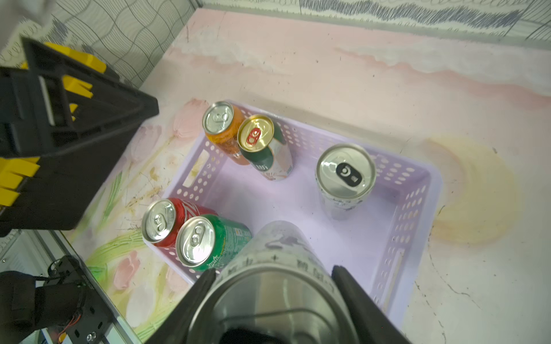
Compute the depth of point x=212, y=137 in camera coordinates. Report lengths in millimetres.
About 290 mm.
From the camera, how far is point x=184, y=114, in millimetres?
Close to 484 mm.
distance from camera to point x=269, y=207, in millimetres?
Around 343 mm.
